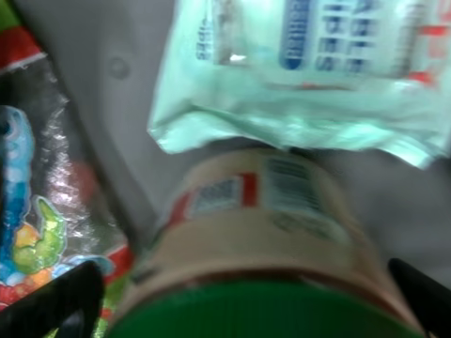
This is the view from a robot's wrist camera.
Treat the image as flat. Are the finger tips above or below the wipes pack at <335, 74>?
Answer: Below.
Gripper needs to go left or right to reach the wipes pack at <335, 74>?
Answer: Right.
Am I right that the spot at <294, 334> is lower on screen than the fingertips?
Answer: Yes.
